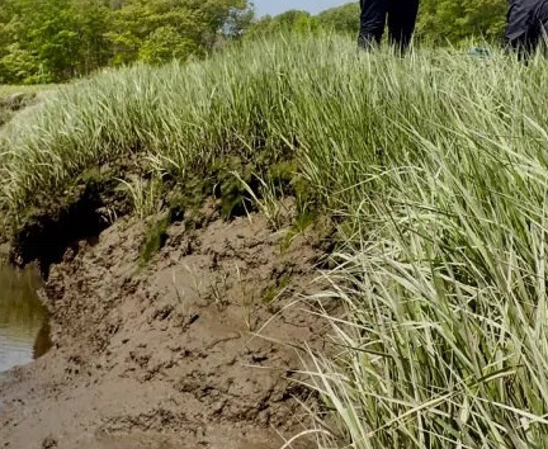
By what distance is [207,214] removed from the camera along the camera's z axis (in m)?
6.09

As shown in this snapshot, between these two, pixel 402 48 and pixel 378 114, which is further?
pixel 402 48

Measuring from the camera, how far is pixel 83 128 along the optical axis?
26.5 ft

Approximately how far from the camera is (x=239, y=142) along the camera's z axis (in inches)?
250

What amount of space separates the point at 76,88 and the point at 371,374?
7407 mm

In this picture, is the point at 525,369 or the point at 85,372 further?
the point at 85,372

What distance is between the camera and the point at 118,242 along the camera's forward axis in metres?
6.99

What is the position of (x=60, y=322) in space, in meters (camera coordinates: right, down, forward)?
(-1.36, 0.62, 7.41)

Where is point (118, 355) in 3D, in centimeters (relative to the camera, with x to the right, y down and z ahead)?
(-75, 63, 562)

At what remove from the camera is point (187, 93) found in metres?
7.10

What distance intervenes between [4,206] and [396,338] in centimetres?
705

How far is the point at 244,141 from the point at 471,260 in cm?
295

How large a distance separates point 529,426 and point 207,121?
14.2 ft

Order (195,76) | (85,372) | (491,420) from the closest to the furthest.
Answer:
(491,420) < (85,372) < (195,76)

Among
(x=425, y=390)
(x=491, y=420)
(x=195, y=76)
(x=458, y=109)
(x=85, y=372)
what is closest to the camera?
(x=491, y=420)

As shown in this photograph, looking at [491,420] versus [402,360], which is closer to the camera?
[491,420]

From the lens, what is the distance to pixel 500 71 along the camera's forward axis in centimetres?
540

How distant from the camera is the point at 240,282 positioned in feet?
17.6

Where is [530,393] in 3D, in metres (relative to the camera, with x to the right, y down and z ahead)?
(0.56, 0.37, 2.52)

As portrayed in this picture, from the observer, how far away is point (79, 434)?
5.12 metres

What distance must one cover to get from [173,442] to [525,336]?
98.4 inches

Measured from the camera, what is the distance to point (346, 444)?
3291 mm

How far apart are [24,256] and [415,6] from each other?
140 inches
